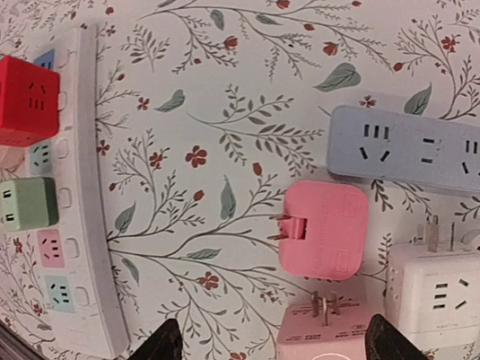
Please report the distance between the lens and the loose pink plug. 195 millimetres
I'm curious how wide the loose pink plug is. 57 millimetres
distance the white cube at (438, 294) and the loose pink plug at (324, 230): 83 millimetres
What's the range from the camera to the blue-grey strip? 173 millimetres
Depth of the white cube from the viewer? 144 millimetres
